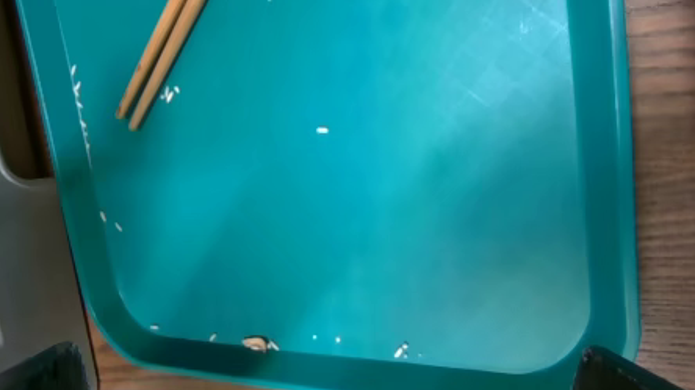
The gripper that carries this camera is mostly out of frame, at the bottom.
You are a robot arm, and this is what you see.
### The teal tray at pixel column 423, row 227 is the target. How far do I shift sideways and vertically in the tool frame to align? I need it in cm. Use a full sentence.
The in-plane displacement from the gripper axis to the teal tray at pixel column 423, row 227 amounts to 4.1 centimetres right and 3.8 centimetres down.

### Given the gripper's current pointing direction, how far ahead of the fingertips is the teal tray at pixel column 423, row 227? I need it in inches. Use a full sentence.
Counting only the direction the gripper points, the teal tray at pixel column 423, row 227 is ahead of the jaw tips by 4.9 inches.

